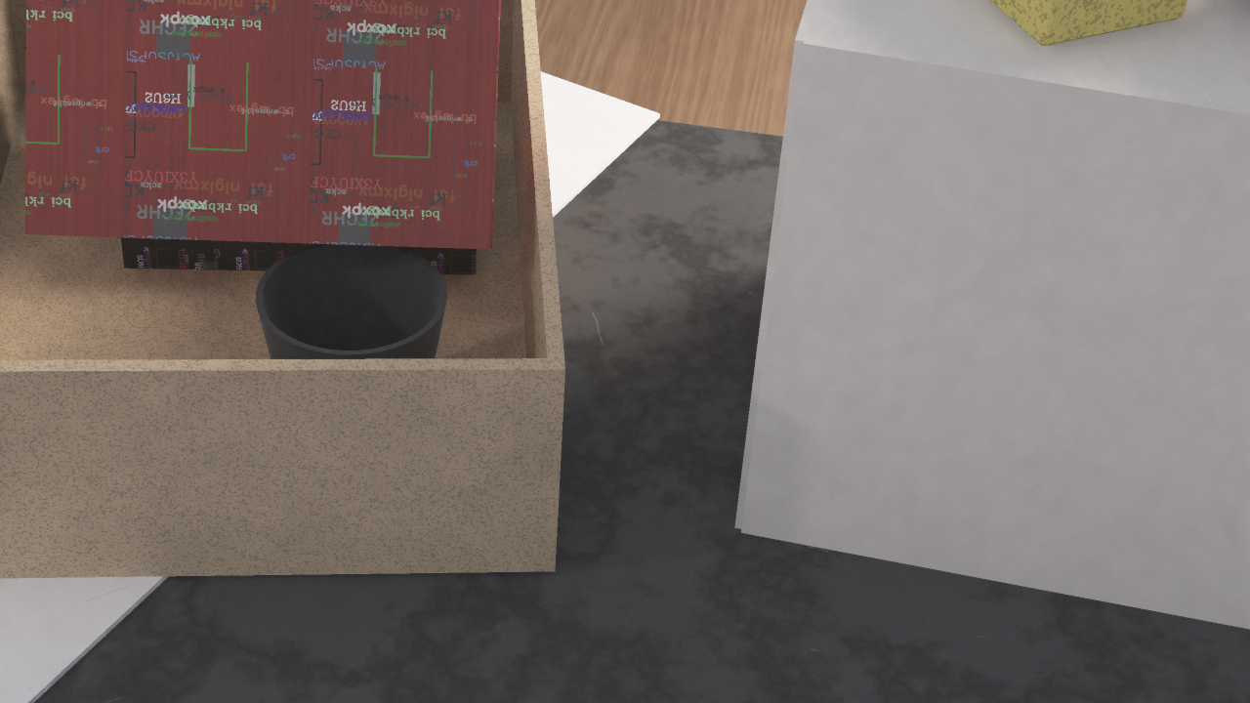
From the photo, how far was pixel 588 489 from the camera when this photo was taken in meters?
1.021

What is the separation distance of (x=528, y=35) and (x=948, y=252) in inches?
12.45

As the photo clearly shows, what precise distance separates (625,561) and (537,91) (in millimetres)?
246

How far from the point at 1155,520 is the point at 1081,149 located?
7.73 inches

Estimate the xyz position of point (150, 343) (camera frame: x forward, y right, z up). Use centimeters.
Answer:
(107.9, -24.0, 0.4)

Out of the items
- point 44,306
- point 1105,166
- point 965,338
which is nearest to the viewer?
point 1105,166

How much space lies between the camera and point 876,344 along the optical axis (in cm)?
91.9

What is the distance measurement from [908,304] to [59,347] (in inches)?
17.32

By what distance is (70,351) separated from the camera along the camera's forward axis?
1070mm

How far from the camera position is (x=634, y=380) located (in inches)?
42.80

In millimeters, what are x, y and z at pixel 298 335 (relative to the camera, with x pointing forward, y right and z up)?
(1019, -156, 8)

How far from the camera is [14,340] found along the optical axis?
1075 mm

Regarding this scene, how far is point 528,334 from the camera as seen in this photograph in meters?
1.064

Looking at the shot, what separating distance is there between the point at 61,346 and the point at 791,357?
0.384 m

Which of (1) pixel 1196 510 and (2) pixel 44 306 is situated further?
(2) pixel 44 306

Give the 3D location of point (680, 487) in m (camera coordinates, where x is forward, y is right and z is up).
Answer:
(1.026, 0.027, -0.066)

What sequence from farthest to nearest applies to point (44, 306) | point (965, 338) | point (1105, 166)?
point (44, 306), point (965, 338), point (1105, 166)

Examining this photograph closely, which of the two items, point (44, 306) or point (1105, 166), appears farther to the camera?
point (44, 306)

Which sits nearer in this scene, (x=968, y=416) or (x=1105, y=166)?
(x=1105, y=166)

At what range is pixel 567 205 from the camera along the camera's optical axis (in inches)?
47.40

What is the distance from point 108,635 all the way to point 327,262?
204 millimetres

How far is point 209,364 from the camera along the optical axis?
88.7 centimetres

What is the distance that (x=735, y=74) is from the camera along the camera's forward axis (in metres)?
2.533
